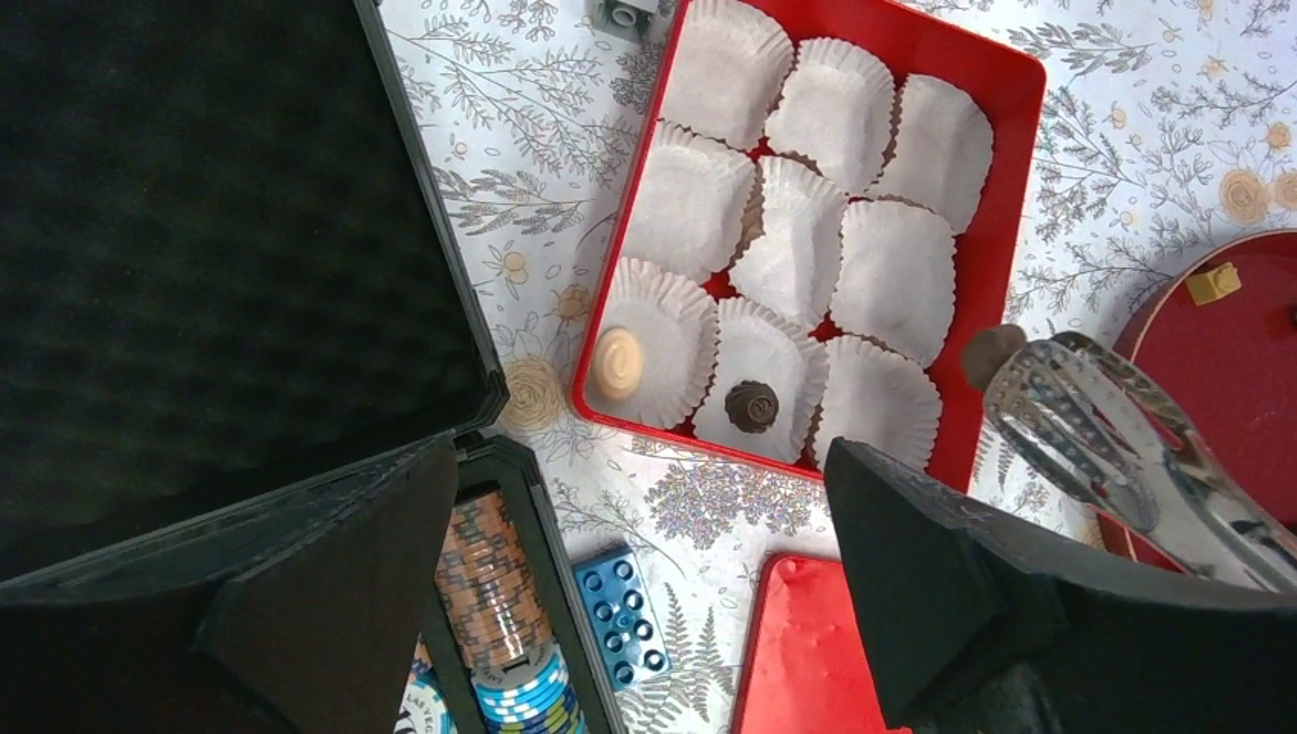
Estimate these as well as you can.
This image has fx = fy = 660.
Prompt: Down or up in the picture: which way must the red box at <1010, 94> go to end up at the dark brown chocolate at <751, 405>?
Options: down | up
Response: down

Prompt: which direction does the dark brown chocolate at <751, 405> need to be dragged to reach the red box at <1010, 94>, right or left?
Options: left | right
Response: right

Prompt: camera frame: the location of the red box at <1010, 94> relative to the pale tan chocolate at <620, 360>, as left/right, up/down, forward/back distances?
Options: left by 21.8 cm, up by 15.0 cm and forward by 2.4 cm | left by 21.8 cm, down by 15.0 cm and forward by 2.4 cm | right by 21.8 cm, up by 15.0 cm and forward by 2.4 cm | right by 21.8 cm, down by 15.0 cm and forward by 2.4 cm
Response: right by 21.8 cm, up by 15.0 cm and forward by 2.4 cm

